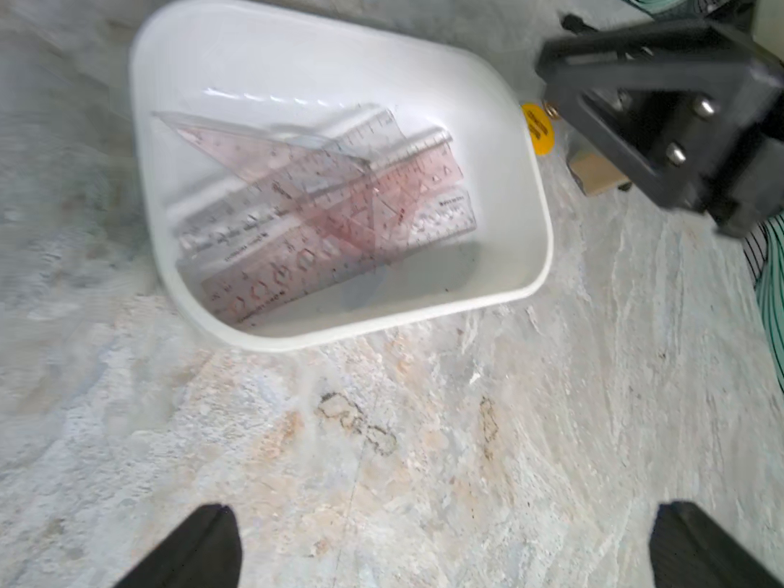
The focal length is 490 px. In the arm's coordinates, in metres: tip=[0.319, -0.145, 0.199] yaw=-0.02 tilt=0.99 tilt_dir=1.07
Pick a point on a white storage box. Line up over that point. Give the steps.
White storage box: at (274, 70)
Where the gripper would land: (221, 481)
Offset right in the picture ≈ -0.009 m (as if seen from straight overhead; perspective puts the point's pixel right of the landing spot)
Offset up in the picture ≈ 0.212 m
Picture right, in the arm's axes = (cos(yaw), sin(yaw)) = (cos(-0.02), sin(-0.02)) = (1.000, -0.020)
Picture up, in the arm's axes = (-sin(yaw), cos(yaw)) = (0.020, 1.000)
Move = offset right × picture right + offset up × picture up = -0.009 × (1.000, -0.020) + 0.212 × (0.020, 1.000) = (-0.005, 0.212) m
Target = tip + move = (0.319, -0.145) + (-0.005, 0.212) = (0.314, 0.067) m
Distance to move = √((-0.005)² + 0.212²) = 0.212 m
Lined up before the move (within 0.02 m)? 0.212 ≥ 0.02, so no
